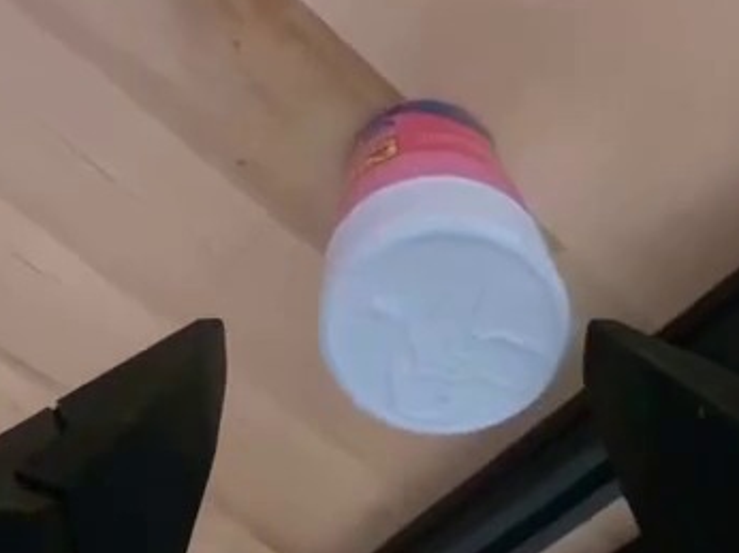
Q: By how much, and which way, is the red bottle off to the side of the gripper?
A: right by 0.1 inches
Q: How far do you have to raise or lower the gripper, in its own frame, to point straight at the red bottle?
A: up by 0.6 inches
